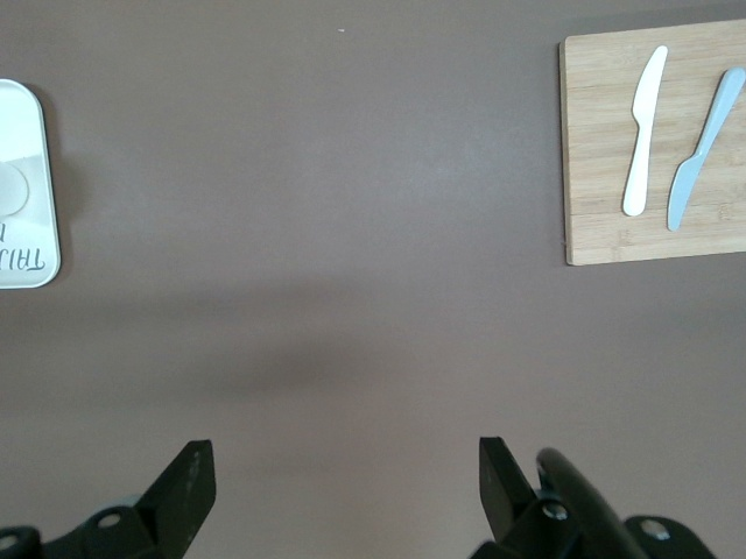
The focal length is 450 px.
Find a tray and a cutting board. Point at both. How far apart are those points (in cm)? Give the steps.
Tray: pixel (35, 233), depth ≈ 49.6 cm
Cutting board: pixel (595, 175), depth ≈ 47.9 cm
Offset across the image ≈ 61.5 cm
Depth offset = 49.6 - 47.9 = 1.7 cm
Total distance = √(offset across the image² + depth offset²) = √(61.5² + 1.7²) = 61.5 cm
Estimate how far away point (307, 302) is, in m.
0.510
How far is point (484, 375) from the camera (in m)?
0.523
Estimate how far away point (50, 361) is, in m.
0.518
